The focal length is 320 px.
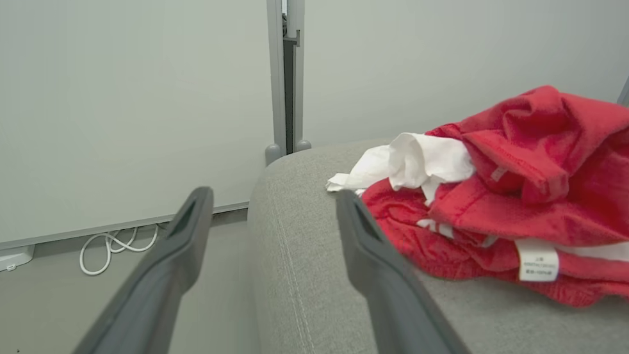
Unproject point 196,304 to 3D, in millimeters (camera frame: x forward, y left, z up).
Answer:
(646, 255, -278)

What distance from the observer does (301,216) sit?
14.39 inches

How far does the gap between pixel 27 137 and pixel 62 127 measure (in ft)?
0.251

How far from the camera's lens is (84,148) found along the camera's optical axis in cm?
63.2

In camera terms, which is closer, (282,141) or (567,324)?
(567,324)

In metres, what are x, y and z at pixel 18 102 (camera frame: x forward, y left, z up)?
(0.547, 0.591, 0.151)

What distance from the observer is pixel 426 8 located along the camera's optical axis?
2.370 ft

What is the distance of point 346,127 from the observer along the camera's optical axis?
0.825 metres

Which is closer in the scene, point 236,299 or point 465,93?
point 236,299

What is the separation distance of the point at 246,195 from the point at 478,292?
0.656 meters

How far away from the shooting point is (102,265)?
28.42 inches

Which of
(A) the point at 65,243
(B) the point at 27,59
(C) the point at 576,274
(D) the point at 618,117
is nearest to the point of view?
(D) the point at 618,117

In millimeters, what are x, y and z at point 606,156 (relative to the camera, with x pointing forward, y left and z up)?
(215, -188, 13)

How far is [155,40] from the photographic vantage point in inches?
22.99

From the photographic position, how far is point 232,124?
719mm

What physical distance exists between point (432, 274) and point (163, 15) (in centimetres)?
62.7

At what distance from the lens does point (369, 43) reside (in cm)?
72.7

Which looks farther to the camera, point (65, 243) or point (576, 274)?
point (65, 243)

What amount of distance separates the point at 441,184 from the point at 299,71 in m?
0.520

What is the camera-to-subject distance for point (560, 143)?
0.224 meters

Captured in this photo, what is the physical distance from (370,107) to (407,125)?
0.426ft

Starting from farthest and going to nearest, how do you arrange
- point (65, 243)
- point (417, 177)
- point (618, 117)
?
point (65, 243) → point (417, 177) → point (618, 117)

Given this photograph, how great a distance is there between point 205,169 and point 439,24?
0.652 m
